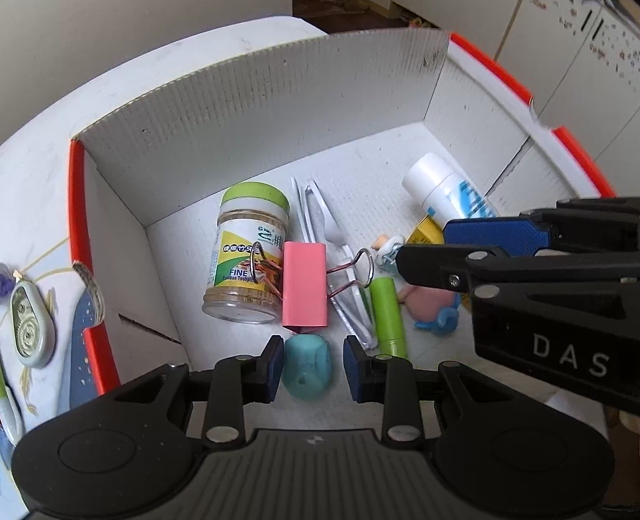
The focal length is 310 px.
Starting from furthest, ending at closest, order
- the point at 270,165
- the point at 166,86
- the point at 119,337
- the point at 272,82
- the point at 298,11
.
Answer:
the point at 298,11 → the point at 270,165 → the point at 272,82 → the point at 166,86 → the point at 119,337

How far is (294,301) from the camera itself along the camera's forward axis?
0.167 meters

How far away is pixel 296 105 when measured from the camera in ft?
0.636

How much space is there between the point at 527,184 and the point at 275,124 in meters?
0.190

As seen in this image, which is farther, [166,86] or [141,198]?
[141,198]

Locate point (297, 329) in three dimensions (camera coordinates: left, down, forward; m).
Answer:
(0.013, 0.040, 0.174)

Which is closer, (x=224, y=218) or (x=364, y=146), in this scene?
(x=224, y=218)

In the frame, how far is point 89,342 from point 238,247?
3.77 inches

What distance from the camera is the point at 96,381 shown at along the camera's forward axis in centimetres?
7.7

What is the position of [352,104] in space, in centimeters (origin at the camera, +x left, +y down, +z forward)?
(-2.6, -12.0, 21.7)

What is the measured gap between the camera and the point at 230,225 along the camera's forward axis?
0.170 m

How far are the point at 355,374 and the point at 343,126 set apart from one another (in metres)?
0.198

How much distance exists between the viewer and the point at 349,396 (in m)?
0.175

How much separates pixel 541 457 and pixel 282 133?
0.749 ft

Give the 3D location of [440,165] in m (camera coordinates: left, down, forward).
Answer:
(-0.072, -0.057, 0.169)

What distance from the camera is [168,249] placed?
0.684 ft

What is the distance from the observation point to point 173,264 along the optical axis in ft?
0.672

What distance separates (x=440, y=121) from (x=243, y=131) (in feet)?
0.585

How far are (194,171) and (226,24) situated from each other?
1.041 meters

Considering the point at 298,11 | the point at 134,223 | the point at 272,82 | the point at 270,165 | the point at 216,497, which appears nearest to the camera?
the point at 216,497

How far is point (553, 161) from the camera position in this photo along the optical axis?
0.513 ft

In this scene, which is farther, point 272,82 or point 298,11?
point 298,11

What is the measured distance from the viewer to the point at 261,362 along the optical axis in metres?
0.105
